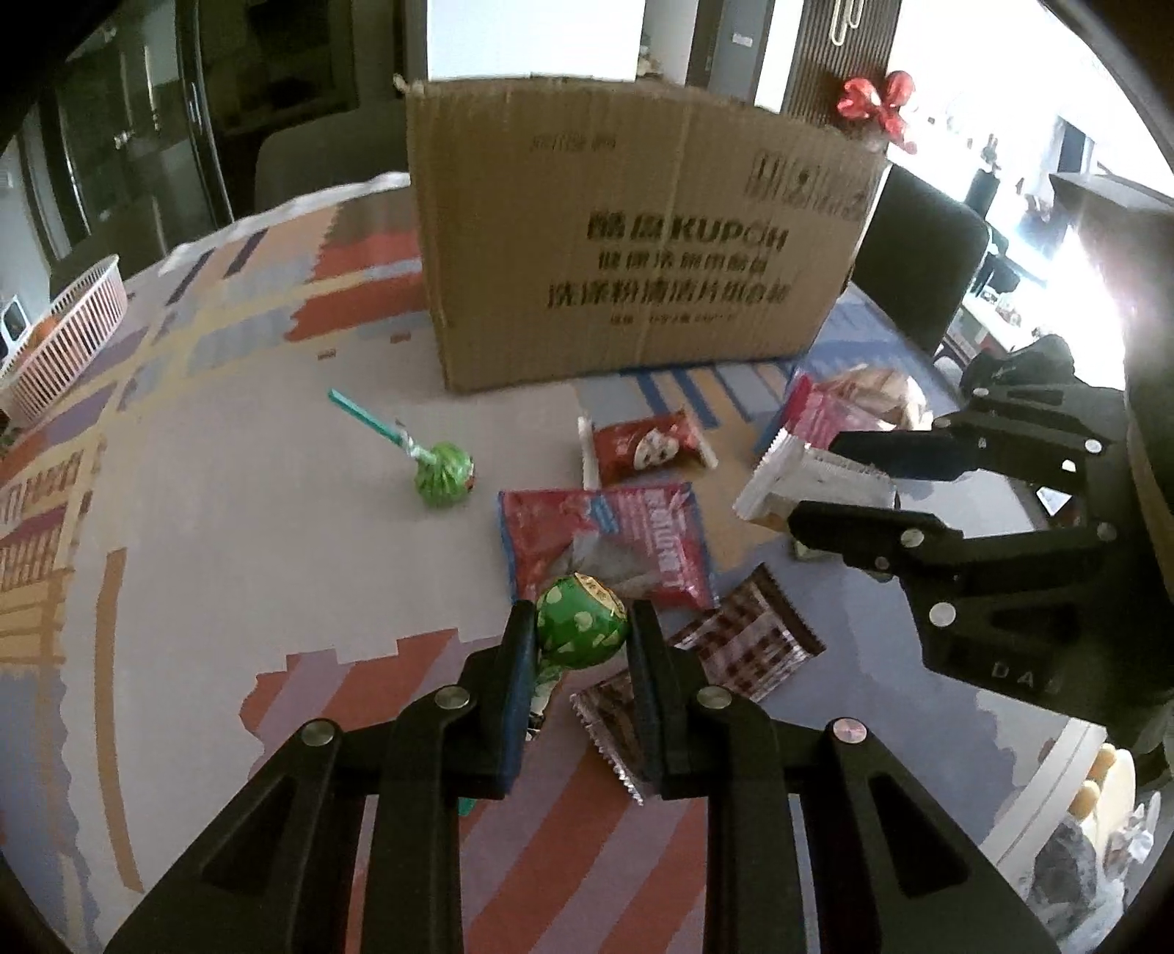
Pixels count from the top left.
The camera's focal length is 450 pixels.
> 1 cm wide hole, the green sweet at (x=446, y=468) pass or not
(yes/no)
no
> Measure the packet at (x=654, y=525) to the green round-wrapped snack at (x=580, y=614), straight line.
approx 7.4 cm
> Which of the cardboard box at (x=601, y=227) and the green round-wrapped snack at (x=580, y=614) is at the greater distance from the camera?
That's the cardboard box.
